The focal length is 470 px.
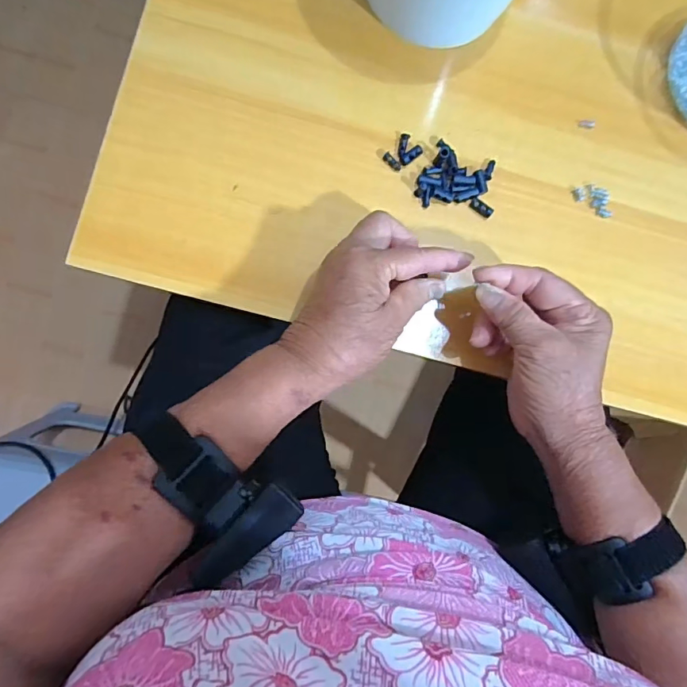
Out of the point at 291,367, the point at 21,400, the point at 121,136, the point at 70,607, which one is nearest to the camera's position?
the point at 70,607

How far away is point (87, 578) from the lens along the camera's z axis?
219 mm

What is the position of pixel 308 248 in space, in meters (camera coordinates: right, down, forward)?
(-0.027, -0.074, 0.363)

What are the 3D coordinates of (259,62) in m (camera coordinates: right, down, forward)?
(-0.065, -0.220, 0.366)

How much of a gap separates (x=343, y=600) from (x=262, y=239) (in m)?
0.253

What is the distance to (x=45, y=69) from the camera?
1007 mm

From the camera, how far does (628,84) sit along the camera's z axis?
15.33 inches

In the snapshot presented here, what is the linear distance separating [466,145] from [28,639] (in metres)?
0.412

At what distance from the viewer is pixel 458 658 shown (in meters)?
0.193

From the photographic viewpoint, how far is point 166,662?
180 millimetres

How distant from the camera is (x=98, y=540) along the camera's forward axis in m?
0.224

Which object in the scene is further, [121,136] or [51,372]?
[51,372]

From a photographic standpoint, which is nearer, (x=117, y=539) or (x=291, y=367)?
(x=117, y=539)

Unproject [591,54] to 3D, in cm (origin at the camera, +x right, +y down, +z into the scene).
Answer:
(20.7, -24.1, 39.0)

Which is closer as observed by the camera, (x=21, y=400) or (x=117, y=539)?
(x=117, y=539)

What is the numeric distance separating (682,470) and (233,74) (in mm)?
819

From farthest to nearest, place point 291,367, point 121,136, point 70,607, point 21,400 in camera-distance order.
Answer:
point 21,400
point 121,136
point 291,367
point 70,607

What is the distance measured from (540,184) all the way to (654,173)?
0.108 metres

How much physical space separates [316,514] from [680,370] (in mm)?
328

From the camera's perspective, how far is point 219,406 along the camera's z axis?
10.44 inches

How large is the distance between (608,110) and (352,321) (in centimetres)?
30.0

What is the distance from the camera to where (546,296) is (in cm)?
31.1

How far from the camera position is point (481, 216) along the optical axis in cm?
37.6
